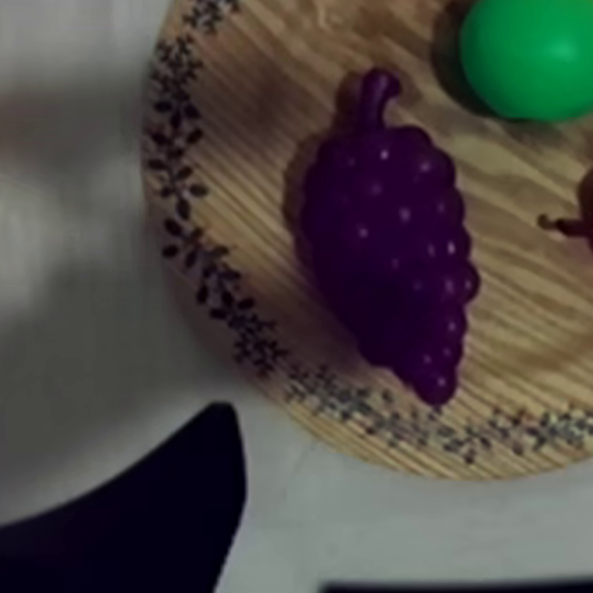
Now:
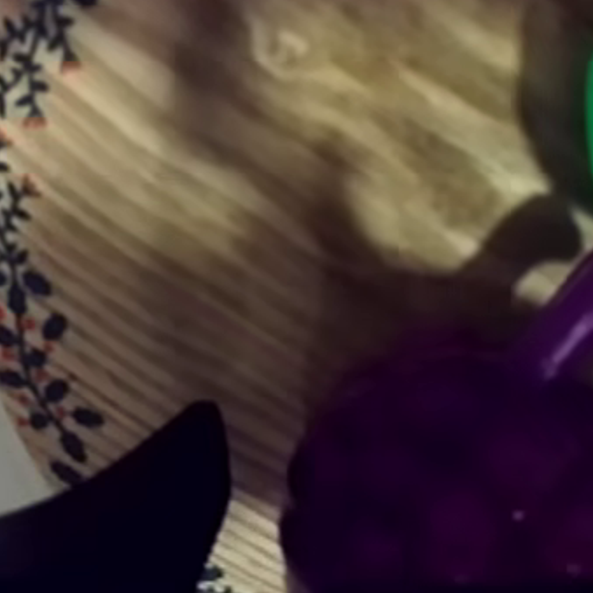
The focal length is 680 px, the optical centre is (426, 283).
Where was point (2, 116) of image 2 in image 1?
[193, 27]
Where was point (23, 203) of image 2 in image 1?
[195, 71]
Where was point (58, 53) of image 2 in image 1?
[230, 4]
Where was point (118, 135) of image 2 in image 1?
[252, 46]
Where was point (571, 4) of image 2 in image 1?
[455, 15]
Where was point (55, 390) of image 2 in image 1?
[182, 173]
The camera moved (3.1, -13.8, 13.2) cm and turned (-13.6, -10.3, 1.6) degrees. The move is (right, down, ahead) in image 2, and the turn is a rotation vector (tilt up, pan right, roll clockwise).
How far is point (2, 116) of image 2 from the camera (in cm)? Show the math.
Match in image 1: (193, 27)
Lens distortion: too large to triangulate
Estimated depth ≈ 12.1 cm
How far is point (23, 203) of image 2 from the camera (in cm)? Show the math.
Match in image 1: (195, 71)
Lens distortion: too large to triangulate
Estimated depth ≈ 12.8 cm
